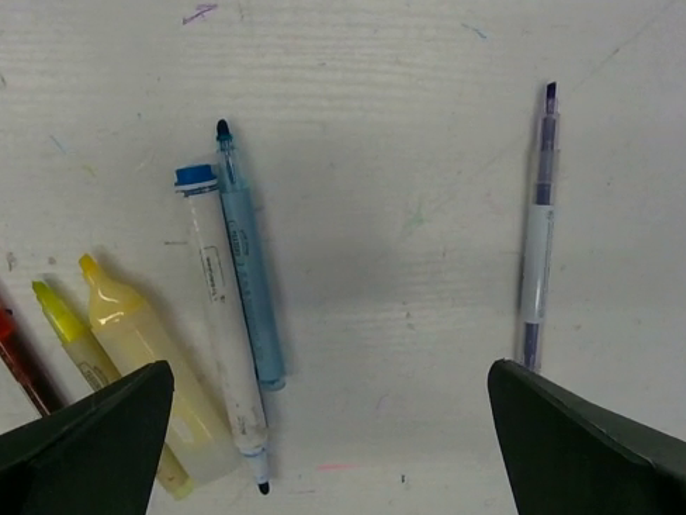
| the fat yellow highlighter seen at [141, 346] / the spot at [471, 501] distance (centimetres) | 16.2 |
| estimated depth of the purple pen seen at [537, 227] (centimetres) | 22.4 |
| the blue pen seen at [250, 269] z-depth (centimetres) | 20.6 |
| nearer the camera, the fat yellow highlighter seen at [141, 346] or the spot at [440, 450] | fat yellow highlighter seen at [141, 346] |
